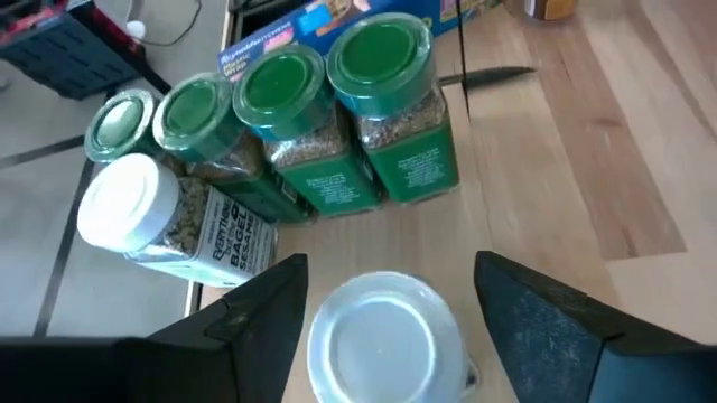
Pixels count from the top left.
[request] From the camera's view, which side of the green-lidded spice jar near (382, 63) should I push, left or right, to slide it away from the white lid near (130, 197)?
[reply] Left
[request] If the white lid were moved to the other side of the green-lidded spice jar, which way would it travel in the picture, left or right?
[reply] Right
